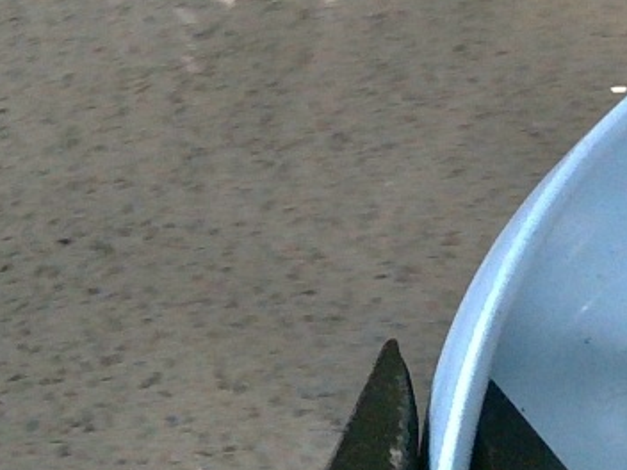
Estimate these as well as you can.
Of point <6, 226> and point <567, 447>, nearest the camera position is point <567, 447>.
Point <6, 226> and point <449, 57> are 14 cm apart.
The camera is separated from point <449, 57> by 23 cm.
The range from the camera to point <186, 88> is 21 cm.
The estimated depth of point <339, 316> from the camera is 20 cm.
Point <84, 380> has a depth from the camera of 18 cm.
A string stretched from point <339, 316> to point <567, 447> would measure 8 cm.
